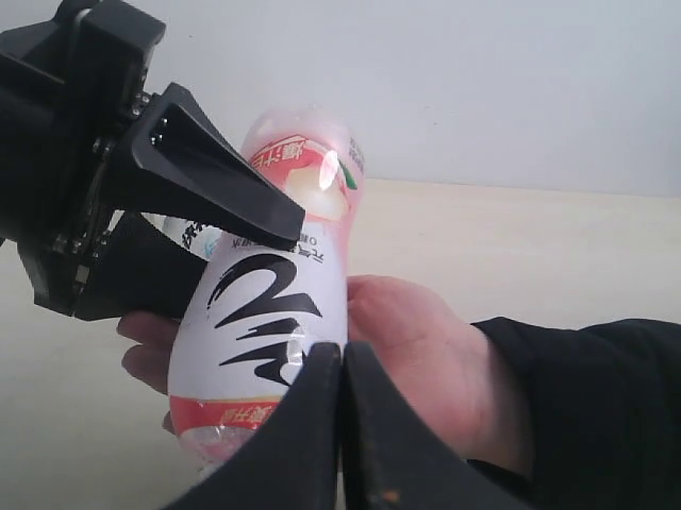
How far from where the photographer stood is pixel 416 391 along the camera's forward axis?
0.20 metres

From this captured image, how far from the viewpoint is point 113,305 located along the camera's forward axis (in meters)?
0.22

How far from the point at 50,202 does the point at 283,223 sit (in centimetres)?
7.4

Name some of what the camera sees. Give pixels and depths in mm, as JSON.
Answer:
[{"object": "pink-labelled bottle", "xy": [271, 298], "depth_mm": 162}]

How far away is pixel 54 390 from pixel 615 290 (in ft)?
1.55

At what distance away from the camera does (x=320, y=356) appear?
10.6 centimetres

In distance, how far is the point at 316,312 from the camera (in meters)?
0.16

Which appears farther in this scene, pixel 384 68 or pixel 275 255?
pixel 384 68

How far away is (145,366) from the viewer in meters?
0.22

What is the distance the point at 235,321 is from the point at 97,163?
0.227 feet

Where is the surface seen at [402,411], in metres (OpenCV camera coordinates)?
(0.010, 0.029, 0.086)

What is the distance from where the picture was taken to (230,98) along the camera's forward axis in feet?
2.08

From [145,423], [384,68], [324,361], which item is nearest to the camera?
[324,361]

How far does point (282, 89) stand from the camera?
62.5cm

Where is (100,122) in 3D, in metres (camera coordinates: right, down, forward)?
(-0.073, -0.034, 0.163)

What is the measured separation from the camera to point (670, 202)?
66.5 centimetres

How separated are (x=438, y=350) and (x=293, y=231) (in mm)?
85
